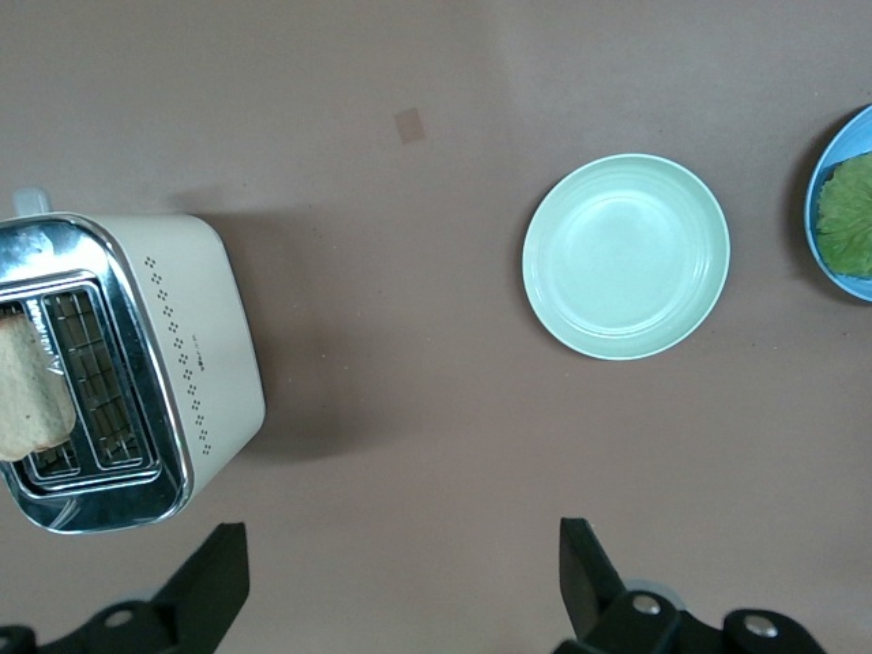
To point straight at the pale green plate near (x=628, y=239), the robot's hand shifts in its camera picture up.
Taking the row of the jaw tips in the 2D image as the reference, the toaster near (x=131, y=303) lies above it.
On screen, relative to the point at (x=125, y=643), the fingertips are higher.
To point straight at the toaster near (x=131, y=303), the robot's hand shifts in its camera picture up.
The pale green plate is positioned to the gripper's right.
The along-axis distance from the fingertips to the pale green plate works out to 14.5 inches.
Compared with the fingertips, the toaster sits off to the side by 8.4 inches to the left.
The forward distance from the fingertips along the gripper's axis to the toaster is 8.7 inches.
